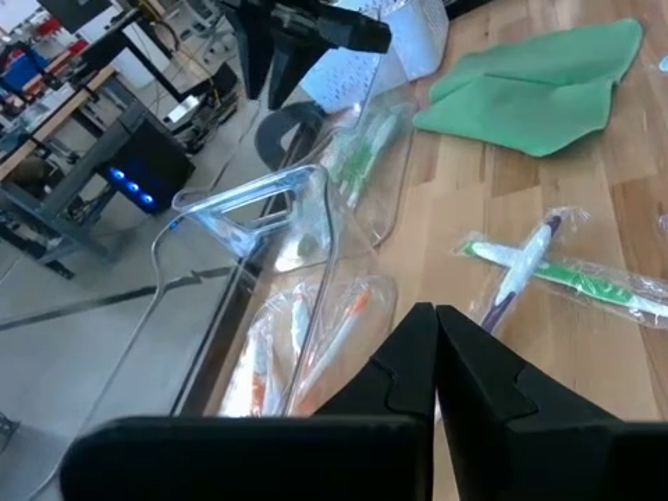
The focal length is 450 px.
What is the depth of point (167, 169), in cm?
319.7
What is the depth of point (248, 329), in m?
0.385
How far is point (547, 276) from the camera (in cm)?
27.3
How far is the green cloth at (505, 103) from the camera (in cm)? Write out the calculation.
True size: about 19.1 cm
Opposite edges: (414, 126), (623, 75)
Size in the image = sqrt((623 - 414)^2 + (126 - 75)^2) = 215 px
Distance = focal length * true size / size in the image = 450 * 19.1 / 215 = 40.0 cm
